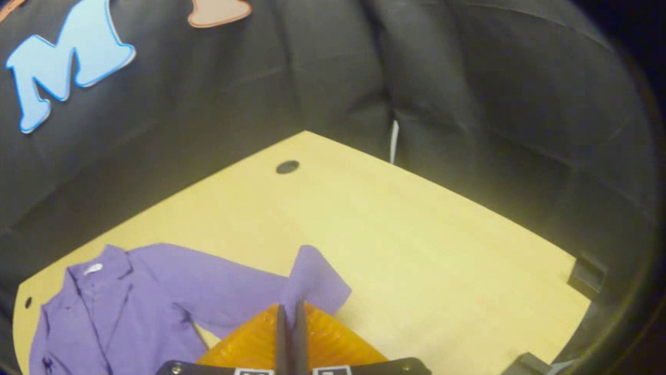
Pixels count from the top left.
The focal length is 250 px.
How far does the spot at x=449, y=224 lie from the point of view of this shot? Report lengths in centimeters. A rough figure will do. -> 31 centimeters
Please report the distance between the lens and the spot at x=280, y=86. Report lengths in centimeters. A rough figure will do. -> 56 centimeters
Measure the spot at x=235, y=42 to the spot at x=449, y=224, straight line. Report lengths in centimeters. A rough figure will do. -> 58 centimeters
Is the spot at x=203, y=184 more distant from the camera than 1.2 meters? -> Nope
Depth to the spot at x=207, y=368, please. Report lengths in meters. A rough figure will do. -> 0.06 meters
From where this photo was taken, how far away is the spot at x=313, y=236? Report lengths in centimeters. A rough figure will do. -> 33 centimeters
